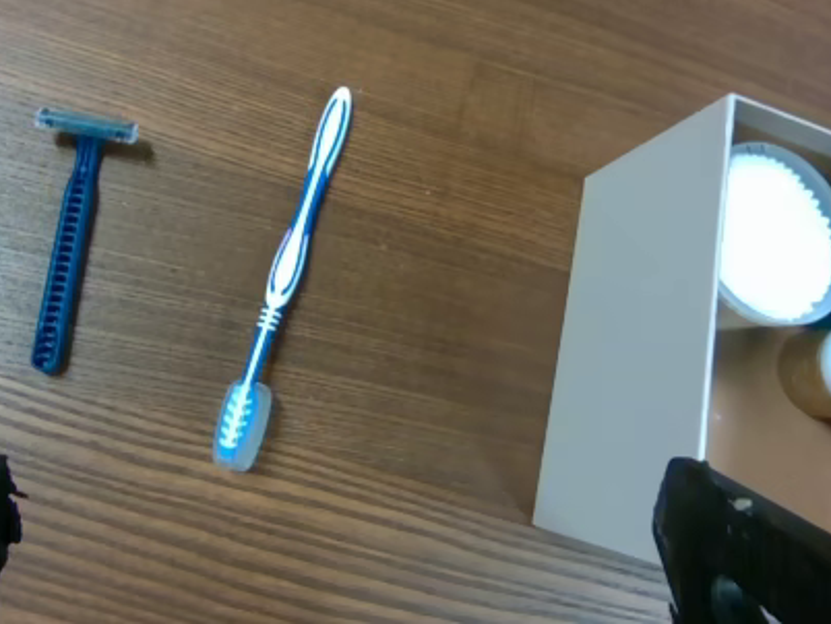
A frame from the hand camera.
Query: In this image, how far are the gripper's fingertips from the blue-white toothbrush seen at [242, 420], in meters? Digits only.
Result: 0.186
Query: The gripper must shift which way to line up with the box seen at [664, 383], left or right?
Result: right
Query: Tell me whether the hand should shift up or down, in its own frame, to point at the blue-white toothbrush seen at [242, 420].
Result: down
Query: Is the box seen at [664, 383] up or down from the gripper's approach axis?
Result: down
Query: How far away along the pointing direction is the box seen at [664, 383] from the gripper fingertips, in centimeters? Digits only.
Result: 13.4
